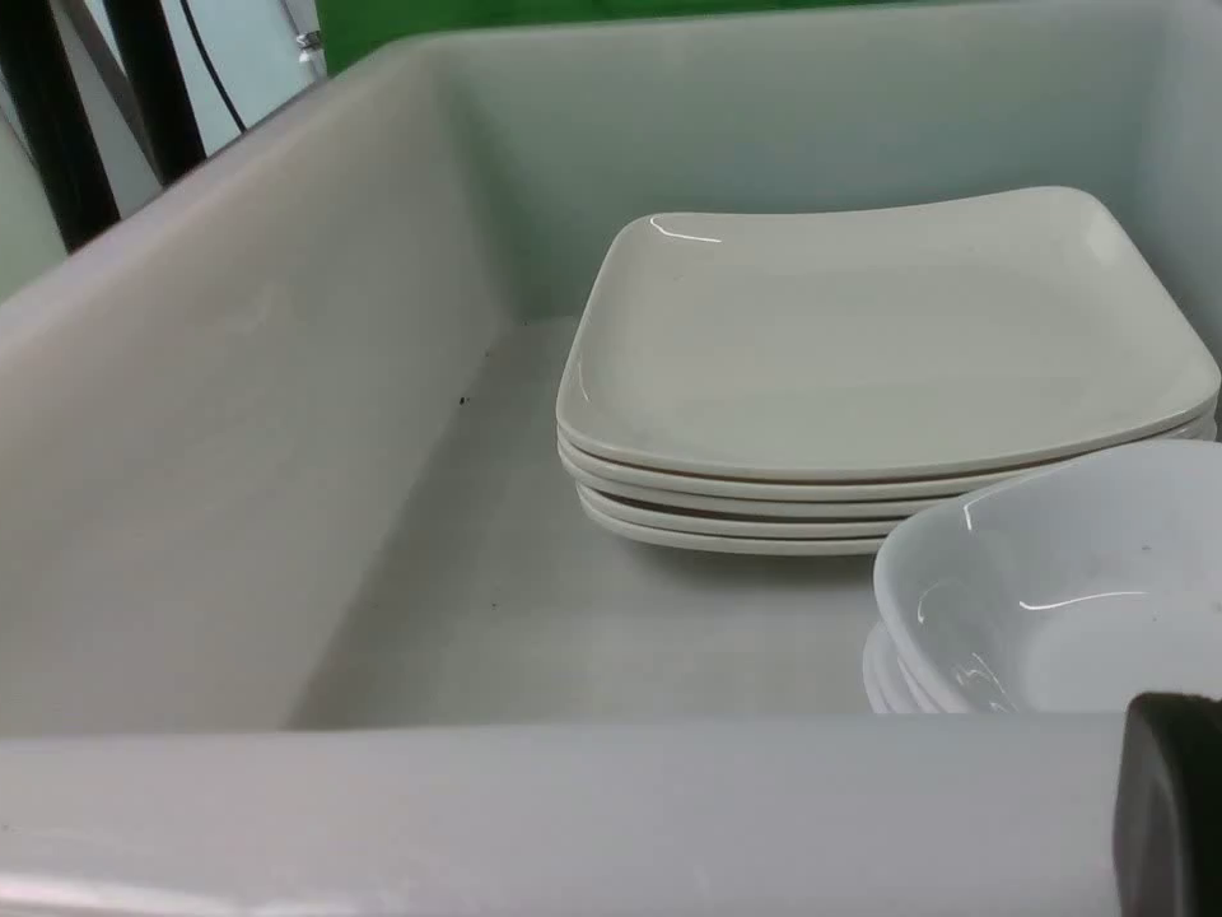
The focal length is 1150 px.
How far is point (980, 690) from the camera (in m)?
0.250
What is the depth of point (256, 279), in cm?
37.3
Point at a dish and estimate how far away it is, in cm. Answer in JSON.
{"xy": [885, 329], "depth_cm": 46.6}
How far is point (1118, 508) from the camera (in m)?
0.289
